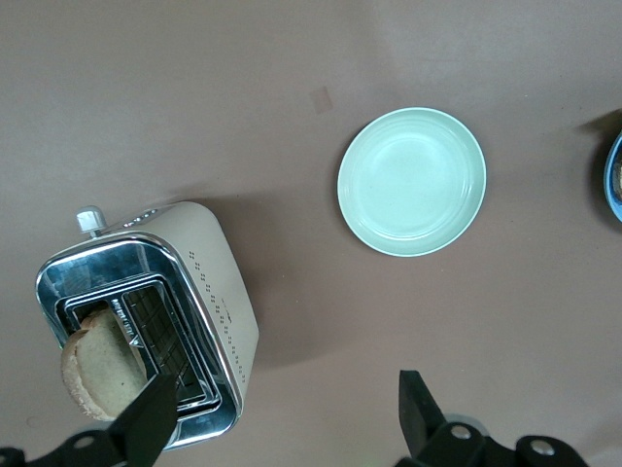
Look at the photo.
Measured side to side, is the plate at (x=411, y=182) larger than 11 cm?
Yes
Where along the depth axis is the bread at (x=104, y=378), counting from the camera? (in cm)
35.9 cm
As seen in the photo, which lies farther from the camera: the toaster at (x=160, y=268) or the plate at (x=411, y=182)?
The plate
